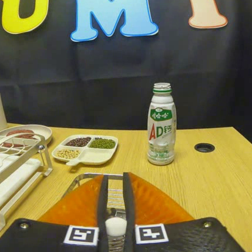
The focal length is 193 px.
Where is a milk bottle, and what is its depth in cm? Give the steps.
Position in the image: (161, 123)
Edge pixels: (147, 123), (176, 123)
Size in pixels = 176 - 147 = 29 px
True size ≈ 5.9 cm
Distance = focal length · true size / size in pixels = 193 · 5.9 / 29 = 39.3 cm
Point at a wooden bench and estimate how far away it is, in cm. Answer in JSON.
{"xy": [242, 198], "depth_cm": 23.1}
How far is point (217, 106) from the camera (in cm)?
68.5
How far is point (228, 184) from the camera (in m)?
0.285
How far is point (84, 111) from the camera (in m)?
0.761
